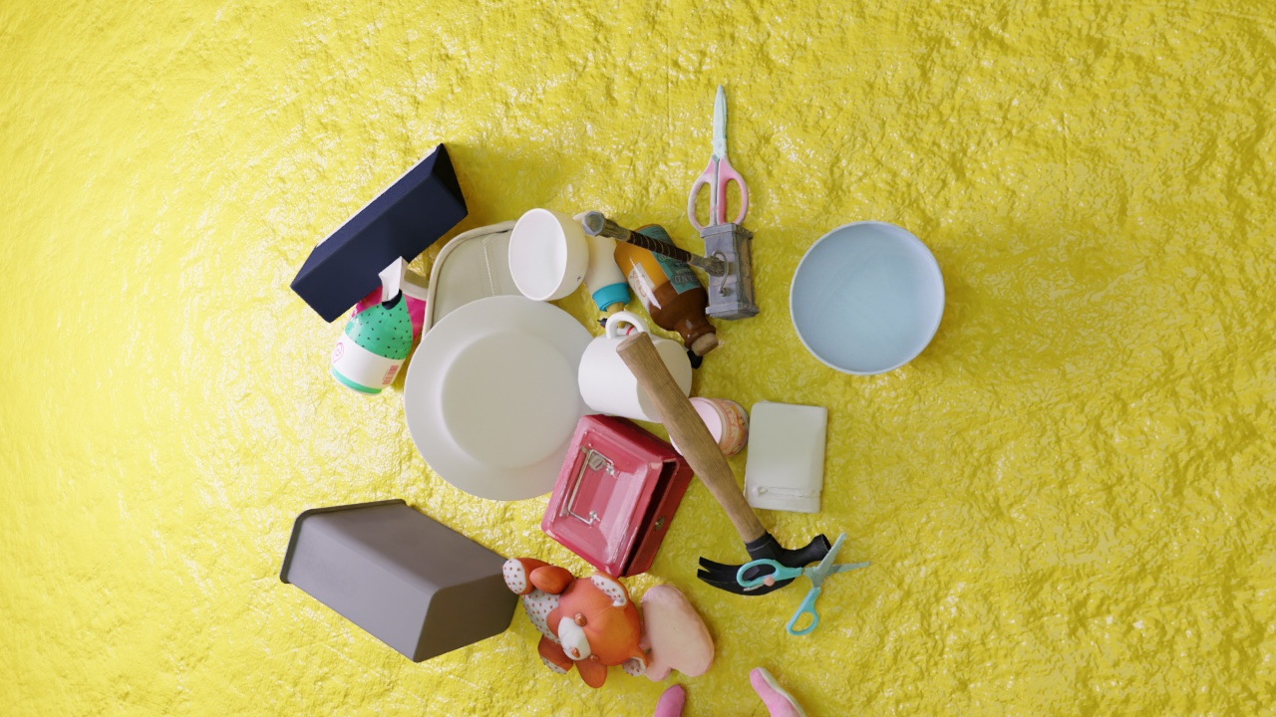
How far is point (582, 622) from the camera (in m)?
0.979
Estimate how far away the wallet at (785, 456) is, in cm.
97.0
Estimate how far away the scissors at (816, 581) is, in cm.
93.8
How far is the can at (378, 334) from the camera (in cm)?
122.0
